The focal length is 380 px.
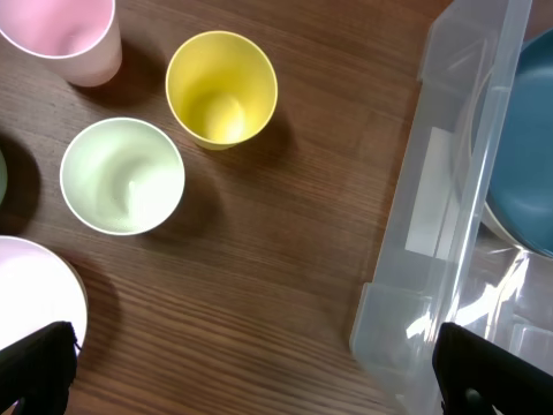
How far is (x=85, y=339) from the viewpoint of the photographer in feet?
0.999

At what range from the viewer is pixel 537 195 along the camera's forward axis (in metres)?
0.375

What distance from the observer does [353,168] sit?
35.8 cm

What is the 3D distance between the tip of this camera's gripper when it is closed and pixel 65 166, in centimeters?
19.6

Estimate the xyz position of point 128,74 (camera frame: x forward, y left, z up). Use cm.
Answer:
(31.9, 12.9, 11.6)

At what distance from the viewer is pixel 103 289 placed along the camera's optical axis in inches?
12.15

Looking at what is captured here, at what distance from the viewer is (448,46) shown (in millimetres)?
361

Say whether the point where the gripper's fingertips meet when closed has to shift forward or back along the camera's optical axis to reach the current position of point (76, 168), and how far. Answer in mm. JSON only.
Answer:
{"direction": "forward", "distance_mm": 150}

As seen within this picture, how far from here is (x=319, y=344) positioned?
0.346m

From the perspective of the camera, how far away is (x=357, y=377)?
1.156ft

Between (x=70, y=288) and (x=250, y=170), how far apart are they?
18.2 centimetres

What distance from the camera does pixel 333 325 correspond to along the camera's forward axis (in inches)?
13.75

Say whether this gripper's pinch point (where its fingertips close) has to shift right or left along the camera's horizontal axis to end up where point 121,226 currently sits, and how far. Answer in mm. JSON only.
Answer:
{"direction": "left", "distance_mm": 114}

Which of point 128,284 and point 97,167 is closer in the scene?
point 97,167

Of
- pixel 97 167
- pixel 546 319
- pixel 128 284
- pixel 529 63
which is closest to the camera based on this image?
pixel 97 167

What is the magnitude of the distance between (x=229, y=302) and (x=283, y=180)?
120mm

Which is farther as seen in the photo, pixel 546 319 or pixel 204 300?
pixel 546 319

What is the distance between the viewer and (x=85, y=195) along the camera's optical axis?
0.259m

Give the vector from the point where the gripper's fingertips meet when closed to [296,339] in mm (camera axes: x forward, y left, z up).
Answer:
(247, -24, -86)

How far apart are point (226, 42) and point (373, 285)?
0.247 m

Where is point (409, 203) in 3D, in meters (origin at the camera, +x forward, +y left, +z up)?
(0.352, -0.123, 0.004)

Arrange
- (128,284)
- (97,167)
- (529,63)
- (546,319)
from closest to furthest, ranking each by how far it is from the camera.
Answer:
(97,167)
(128,284)
(529,63)
(546,319)

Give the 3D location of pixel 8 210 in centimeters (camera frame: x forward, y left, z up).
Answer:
(29.5, 22.1, -0.2)

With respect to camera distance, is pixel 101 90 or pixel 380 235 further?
pixel 380 235

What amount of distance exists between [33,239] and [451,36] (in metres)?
0.417

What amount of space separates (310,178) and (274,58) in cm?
11.6

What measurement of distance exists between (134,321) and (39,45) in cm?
23.7
